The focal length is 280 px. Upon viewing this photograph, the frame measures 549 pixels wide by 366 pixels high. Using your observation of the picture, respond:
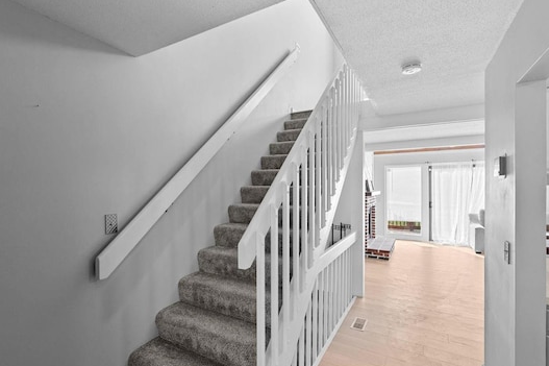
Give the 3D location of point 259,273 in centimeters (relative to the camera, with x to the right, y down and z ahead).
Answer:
(-7, 43, 129)

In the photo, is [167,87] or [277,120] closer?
[167,87]

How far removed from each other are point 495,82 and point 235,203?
212cm

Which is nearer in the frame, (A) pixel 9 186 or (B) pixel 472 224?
(A) pixel 9 186

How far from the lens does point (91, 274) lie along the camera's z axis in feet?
4.94

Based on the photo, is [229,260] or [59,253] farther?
[229,260]

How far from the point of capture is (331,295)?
251cm

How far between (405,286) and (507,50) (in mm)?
3125

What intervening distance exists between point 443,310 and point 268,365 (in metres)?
2.59

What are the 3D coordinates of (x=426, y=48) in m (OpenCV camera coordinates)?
(0.92, -0.81, 1.80)

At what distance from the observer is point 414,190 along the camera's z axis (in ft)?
23.7

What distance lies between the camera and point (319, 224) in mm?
2003

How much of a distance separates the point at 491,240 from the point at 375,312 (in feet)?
5.08

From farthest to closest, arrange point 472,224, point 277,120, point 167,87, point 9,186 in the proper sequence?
point 472,224 → point 277,120 → point 167,87 → point 9,186

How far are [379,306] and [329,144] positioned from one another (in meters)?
2.05

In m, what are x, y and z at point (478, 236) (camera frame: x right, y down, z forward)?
(3.98, 1.06, 5.69)

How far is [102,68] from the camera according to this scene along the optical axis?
1.59 meters

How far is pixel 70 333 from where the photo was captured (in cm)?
140

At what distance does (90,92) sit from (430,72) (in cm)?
232

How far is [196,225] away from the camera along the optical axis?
7.31 ft

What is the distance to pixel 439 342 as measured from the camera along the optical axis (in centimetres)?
243

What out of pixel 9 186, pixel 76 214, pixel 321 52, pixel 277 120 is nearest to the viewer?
pixel 9 186

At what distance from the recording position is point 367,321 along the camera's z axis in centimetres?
278
